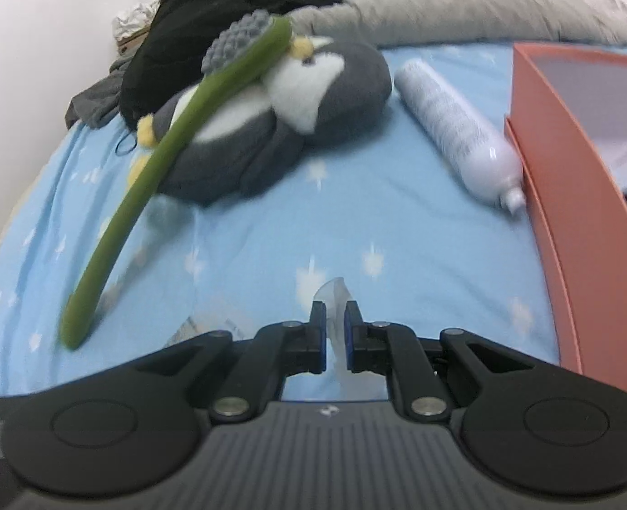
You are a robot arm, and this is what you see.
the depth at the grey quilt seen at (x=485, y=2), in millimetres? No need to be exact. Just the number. 380
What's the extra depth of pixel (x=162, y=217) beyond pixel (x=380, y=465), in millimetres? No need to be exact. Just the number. 341
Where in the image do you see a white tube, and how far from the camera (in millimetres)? (x=457, y=129), 280 millimetres
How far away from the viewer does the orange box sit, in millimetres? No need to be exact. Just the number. 148
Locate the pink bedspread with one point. not in this picture
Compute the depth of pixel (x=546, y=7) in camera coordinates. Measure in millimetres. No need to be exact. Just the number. 353
